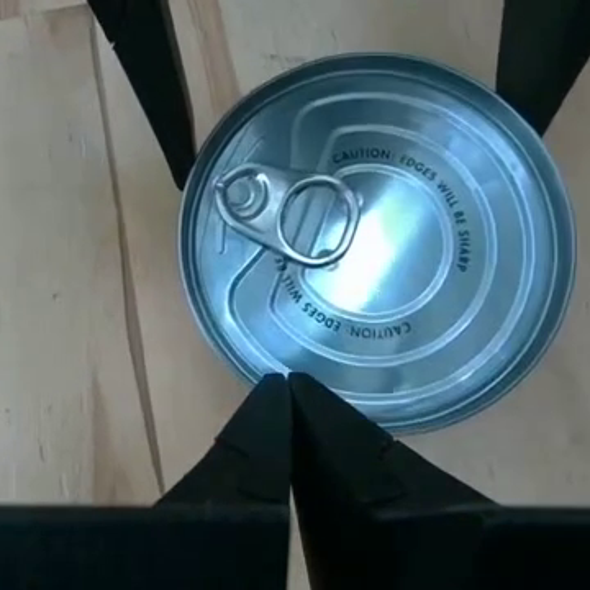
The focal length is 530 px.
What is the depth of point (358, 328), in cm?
11.0
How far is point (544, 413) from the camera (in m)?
0.140
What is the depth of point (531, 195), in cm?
10.8
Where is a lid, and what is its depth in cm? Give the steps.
Position in the image: (376, 248)
Opposite edges: (193, 168), (566, 300)
Size in the image = √((566 - 193)² + (300 - 168)²) = 396 px
Physical size ≈ 8.1 cm
Depth = focal length × physical size / size in the image = 530 × 8.1 / 396 = 10.8 cm
